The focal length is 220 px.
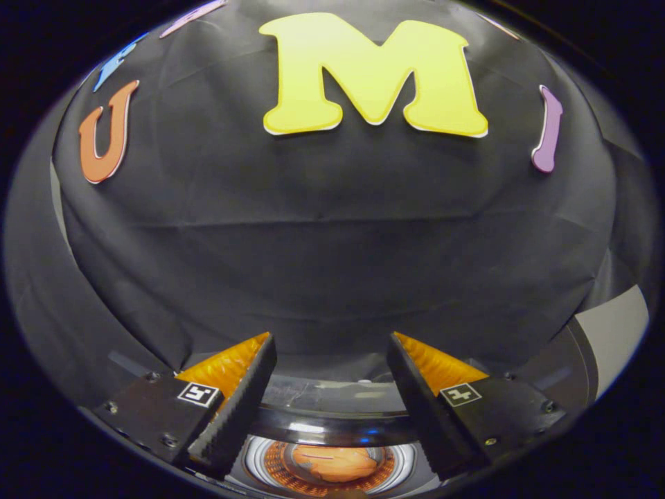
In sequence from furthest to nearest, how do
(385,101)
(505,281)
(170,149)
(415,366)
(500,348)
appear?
(500,348)
(505,281)
(170,149)
(385,101)
(415,366)

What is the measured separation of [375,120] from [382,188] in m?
0.14

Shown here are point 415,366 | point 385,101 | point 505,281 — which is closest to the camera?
point 415,366

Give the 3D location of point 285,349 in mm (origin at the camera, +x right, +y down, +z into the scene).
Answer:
(-178, 433, 752)

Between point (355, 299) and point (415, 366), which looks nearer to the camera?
point (415, 366)

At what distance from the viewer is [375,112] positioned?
0.895ft

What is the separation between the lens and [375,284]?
51.2 cm

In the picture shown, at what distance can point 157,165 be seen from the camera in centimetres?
32.5

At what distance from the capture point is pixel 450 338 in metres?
0.70

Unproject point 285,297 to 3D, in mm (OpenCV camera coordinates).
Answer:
(-122, 141, 551)

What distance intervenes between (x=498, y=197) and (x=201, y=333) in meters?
1.07

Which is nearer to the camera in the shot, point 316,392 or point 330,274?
point 316,392

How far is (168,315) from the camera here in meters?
0.67

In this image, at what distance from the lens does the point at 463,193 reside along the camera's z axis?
1.179 ft

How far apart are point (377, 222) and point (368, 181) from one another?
9.3 centimetres

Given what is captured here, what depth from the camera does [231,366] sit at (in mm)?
95

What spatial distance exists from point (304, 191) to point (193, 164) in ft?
0.75

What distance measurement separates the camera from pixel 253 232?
16.71 inches

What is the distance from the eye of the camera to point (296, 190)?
0.37m

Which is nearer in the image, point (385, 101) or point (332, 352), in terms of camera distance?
point (385, 101)

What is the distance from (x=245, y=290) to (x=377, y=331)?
42.5 centimetres

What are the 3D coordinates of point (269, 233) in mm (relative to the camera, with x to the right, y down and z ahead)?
(-124, -35, 426)

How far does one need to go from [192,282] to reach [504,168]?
2.687 feet
